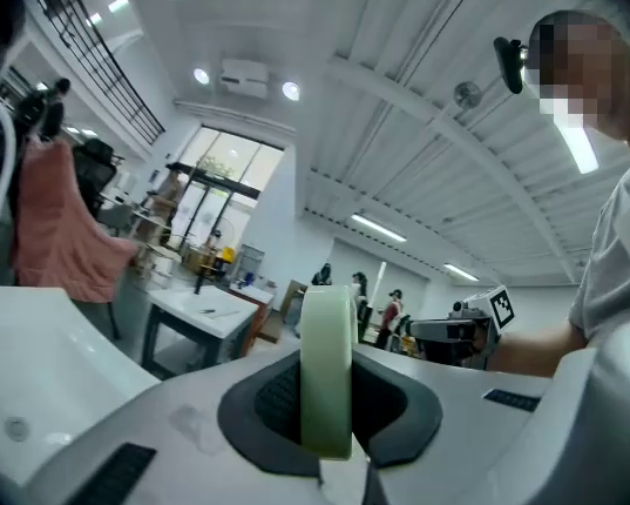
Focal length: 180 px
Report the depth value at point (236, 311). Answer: About 101.1 cm.
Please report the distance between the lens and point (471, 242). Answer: About 284.1 cm.
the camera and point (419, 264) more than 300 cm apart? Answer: Yes
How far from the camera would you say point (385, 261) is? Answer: About 517.4 cm.
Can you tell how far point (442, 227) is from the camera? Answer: The camera is 287.6 cm from point (442, 227).
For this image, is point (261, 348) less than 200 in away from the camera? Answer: Yes
